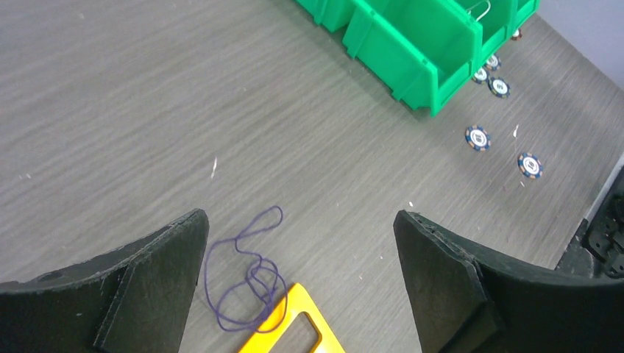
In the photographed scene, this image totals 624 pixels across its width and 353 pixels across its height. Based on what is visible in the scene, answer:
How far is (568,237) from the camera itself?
1.433 ft

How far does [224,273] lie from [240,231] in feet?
0.147

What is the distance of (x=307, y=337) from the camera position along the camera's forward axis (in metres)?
0.316

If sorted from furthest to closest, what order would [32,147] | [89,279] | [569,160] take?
[569,160], [32,147], [89,279]

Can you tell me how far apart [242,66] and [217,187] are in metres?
0.168

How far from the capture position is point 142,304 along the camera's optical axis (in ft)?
0.285

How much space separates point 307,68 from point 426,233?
37.1 cm

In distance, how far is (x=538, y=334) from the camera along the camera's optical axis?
0.061m

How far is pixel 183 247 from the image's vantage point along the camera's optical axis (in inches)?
4.60

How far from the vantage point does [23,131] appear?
12.76 inches

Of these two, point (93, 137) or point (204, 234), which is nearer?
point (204, 234)

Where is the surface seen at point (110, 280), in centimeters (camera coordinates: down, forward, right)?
(2.4, 7.3, -4.7)

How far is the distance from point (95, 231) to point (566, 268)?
566mm

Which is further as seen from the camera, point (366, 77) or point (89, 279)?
point (366, 77)

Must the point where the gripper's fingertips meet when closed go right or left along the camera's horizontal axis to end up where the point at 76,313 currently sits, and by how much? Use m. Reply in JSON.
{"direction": "left", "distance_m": 0.043}

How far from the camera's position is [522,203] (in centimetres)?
43.9

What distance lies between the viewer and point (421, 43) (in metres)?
0.489

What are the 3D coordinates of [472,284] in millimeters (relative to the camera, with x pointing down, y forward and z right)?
(28, 81, 41)

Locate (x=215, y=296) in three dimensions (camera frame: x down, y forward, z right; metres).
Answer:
(0.117, 0.311, -0.095)

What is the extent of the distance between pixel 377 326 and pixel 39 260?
33.2 centimetres

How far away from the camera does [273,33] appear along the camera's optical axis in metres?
0.446

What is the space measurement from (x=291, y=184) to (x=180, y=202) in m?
0.121

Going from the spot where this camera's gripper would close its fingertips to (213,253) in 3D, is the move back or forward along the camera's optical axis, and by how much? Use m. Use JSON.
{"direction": "forward", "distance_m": 0.175}

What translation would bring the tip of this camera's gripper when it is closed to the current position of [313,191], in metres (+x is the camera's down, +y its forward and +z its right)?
(-0.002, 0.225, 0.005)

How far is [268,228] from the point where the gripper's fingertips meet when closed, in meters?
0.204

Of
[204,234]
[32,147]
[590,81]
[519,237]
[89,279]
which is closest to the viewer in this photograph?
[89,279]

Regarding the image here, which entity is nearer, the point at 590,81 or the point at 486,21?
the point at 486,21
